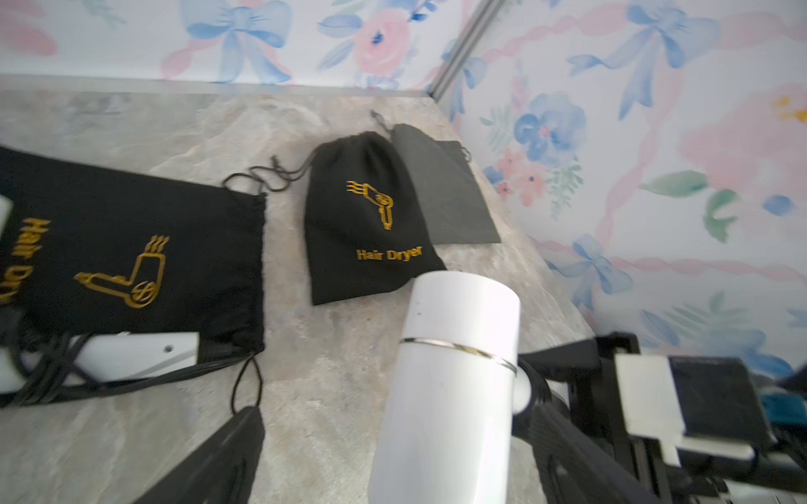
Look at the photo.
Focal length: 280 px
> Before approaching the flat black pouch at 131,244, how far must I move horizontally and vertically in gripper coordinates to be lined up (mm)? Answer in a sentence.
Aligning the claw with the flat black pouch at 131,244 in the tool frame takes 259 mm to the left and 26 mm down.
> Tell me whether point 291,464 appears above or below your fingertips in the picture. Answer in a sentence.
Point 291,464 appears below the fingertips in the picture.
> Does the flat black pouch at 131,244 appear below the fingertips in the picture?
No.
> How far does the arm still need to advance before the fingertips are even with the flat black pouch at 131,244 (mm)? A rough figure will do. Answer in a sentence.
The forward offset of the flat black pouch at 131,244 from the gripper's fingertips along the gripper's pointing direction is 188 mm.
